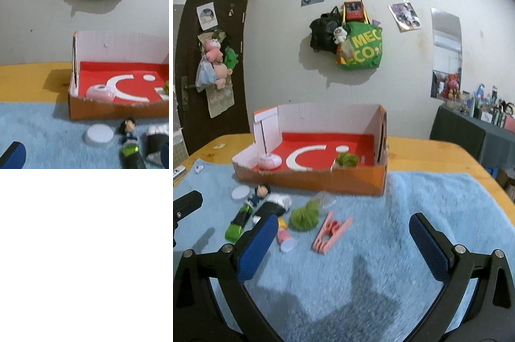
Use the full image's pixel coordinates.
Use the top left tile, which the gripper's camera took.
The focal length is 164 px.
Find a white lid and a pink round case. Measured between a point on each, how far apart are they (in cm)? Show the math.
White lid: pixel (100, 134), depth ≈ 21.6 cm
Pink round case: pixel (100, 92), depth ≈ 27.9 cm
Gap in the image plane ≈ 5.7 cm
Depth gap = 27.9 - 21.6 = 6.3 cm
Distance = sqrt(gap in the image plane^2 + depth gap^2) = sqrt(5.7^2 + 6.3^2) = 8.5 cm
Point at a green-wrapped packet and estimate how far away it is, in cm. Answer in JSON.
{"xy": [135, 166], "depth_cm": 16.8}
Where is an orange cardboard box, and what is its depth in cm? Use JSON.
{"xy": [135, 109], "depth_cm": 23.5}
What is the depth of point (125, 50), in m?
0.408
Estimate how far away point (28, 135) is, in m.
0.221
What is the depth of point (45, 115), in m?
0.266
